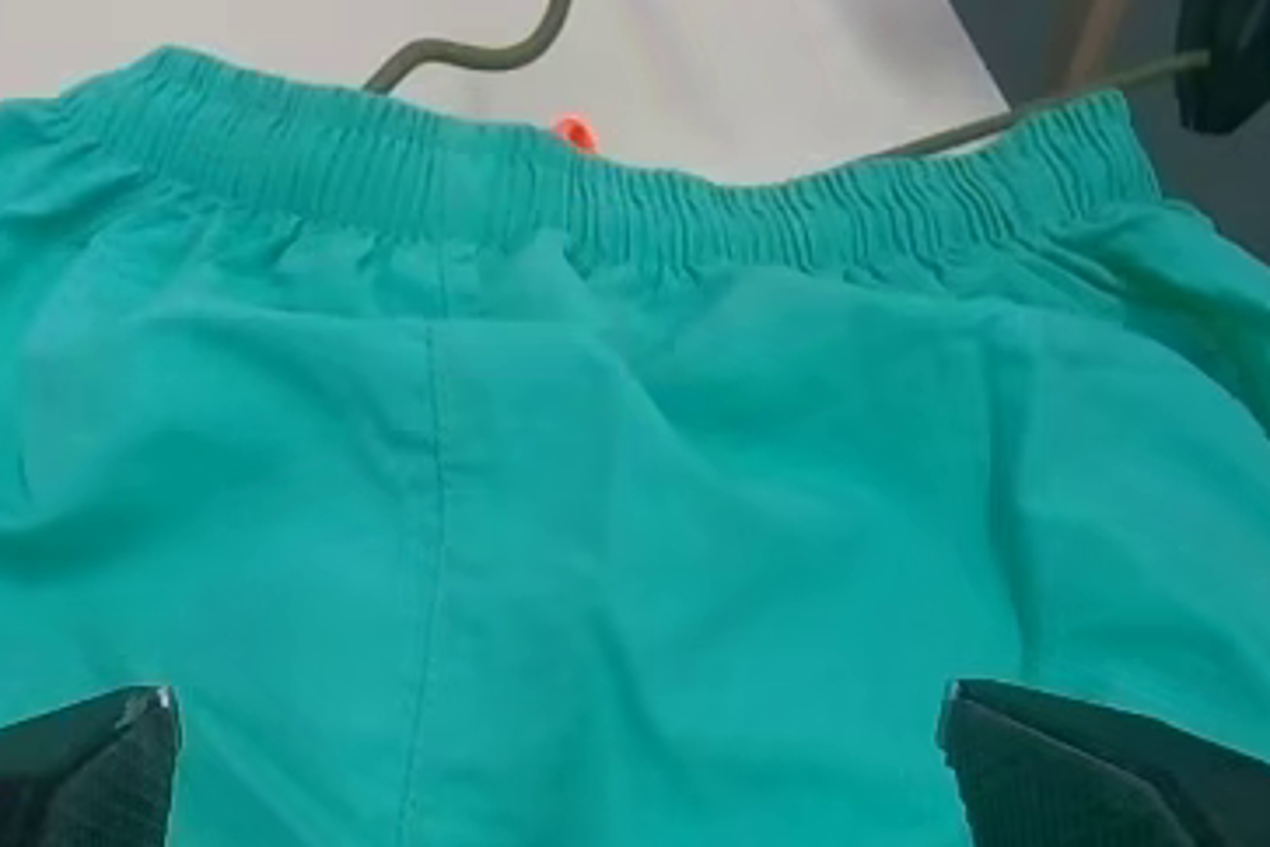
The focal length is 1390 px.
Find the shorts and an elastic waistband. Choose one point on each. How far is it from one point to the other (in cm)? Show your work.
Shorts: at (558, 512), depth ≈ 21.4 cm
Elastic waistband: at (267, 145), depth ≈ 28.4 cm
Difference across the image ≈ 9.7 cm
Depth difference = 28.4 - 21.4 = 7.0 cm
Straight-line distance = sqrt(difference across the image^2 + depth difference^2) = sqrt(9.7^2 + 7.0^2) = 12.0 cm
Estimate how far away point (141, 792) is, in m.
0.097
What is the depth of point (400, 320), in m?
0.244
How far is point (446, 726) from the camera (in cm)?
19.7
